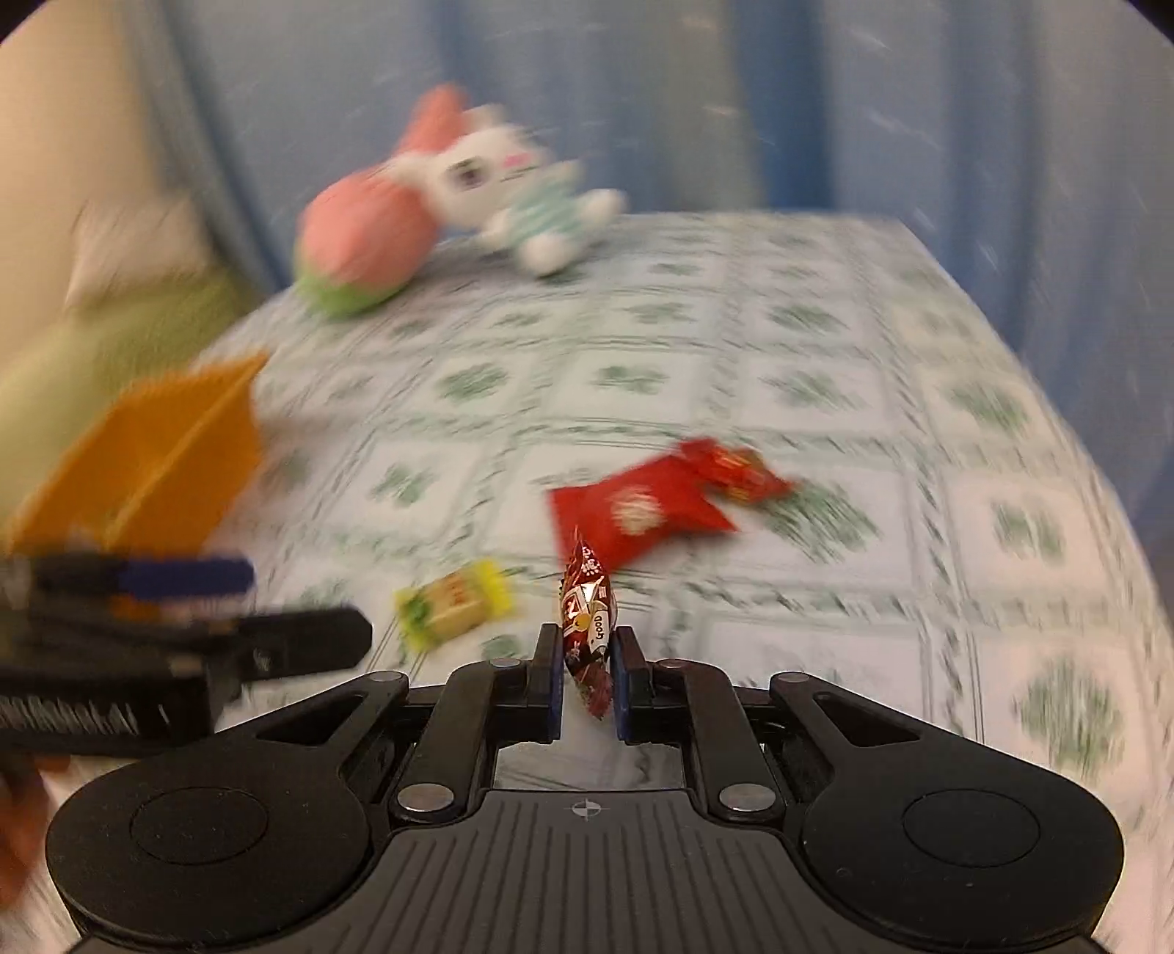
Report the depth value at the green cushion at (x=144, y=319). [millimeters]
968 millimetres
distance camera the red snack at (x=739, y=472)
[millimeters]
211 millimetres
Tell me the actual length of the red snack at (x=739, y=472). [millimeters]
42 millimetres
Given the white bunny plush and the red-brown snack packet at (x=585, y=591), return the one farther from the camera.
the white bunny plush
